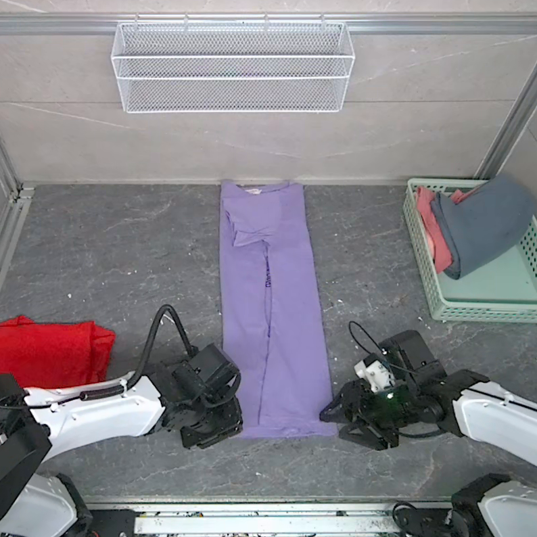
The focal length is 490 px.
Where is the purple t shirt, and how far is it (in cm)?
(276, 347), 94.1 cm
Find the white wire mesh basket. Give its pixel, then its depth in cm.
(266, 61), 98.2 cm
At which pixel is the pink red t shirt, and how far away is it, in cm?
(441, 249), 101.5 cm
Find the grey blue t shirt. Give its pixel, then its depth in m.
(486, 225), 1.014 m
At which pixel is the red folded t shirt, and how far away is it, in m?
(76, 355), 0.898 m
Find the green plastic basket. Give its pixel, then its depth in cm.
(528, 282), 104.4 cm
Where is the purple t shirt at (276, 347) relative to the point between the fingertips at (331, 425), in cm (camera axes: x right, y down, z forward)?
-8.3, -10.8, 9.7
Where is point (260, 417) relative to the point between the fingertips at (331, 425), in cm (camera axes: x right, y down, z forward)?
-12.0, -0.8, 1.3
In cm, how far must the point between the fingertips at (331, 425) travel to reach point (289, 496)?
13.3
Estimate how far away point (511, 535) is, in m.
0.60
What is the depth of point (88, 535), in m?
0.74
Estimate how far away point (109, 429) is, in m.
0.55
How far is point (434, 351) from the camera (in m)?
0.95
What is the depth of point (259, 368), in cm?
91.8
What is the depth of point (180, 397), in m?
0.63
